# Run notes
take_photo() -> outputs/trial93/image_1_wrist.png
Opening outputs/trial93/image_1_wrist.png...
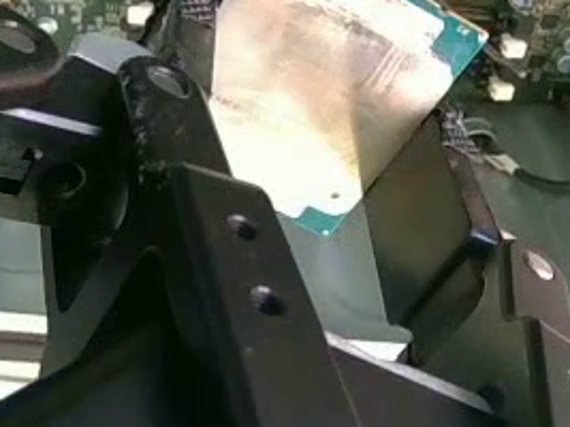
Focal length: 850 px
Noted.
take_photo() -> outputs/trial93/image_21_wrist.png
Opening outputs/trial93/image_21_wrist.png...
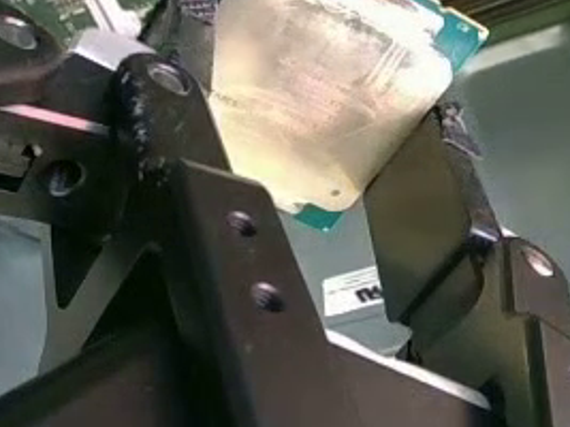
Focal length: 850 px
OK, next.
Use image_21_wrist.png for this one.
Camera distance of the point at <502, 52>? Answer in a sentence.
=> It's roughly 33.7 centimetres from the lens.
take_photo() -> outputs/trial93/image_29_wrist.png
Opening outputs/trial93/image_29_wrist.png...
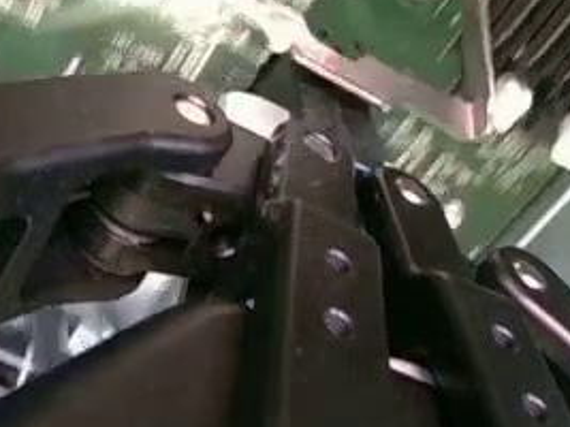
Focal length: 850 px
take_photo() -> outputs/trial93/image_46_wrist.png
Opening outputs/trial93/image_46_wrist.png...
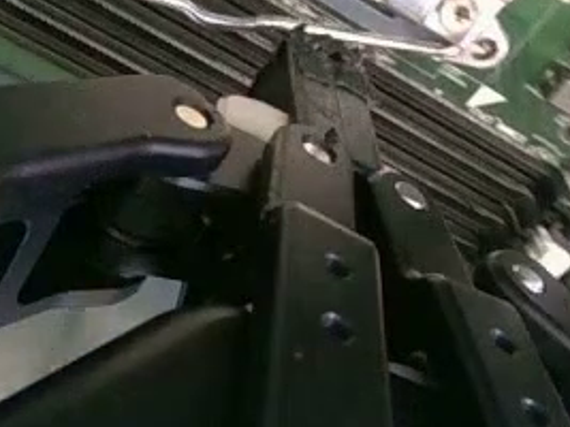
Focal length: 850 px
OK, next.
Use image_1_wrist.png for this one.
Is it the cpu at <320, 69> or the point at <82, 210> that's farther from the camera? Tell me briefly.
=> The cpu at <320, 69>.
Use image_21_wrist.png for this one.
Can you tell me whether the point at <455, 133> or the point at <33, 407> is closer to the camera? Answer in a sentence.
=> The point at <33, 407> is closest.
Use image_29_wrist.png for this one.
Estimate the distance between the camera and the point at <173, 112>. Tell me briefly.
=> 11.4 centimetres or so.
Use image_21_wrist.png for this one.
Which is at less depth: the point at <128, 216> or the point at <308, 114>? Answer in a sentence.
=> The point at <128, 216> is the nearer one.
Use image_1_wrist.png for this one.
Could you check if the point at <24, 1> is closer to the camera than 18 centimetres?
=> No.
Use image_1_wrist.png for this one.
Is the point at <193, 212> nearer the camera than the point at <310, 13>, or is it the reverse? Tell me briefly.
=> The point at <193, 212>, it seems.
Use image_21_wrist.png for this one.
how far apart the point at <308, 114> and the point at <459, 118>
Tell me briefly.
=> About 2.9 centimetres.
